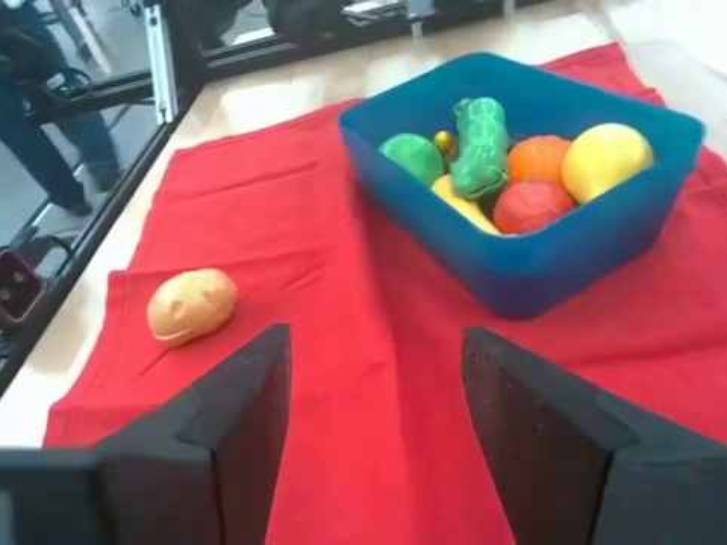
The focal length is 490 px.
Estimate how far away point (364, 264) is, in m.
0.32
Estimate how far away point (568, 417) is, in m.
0.07
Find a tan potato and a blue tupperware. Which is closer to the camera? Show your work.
Tan potato: at (194, 300), depth: about 29.9 cm
Blue tupperware: at (524, 271), depth: about 22.8 cm
Compare the depths: 22.8 < 29.9
Answer: blue tupperware
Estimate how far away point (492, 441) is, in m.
0.09
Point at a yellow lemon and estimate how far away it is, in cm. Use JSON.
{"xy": [608, 153], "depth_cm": 25.0}
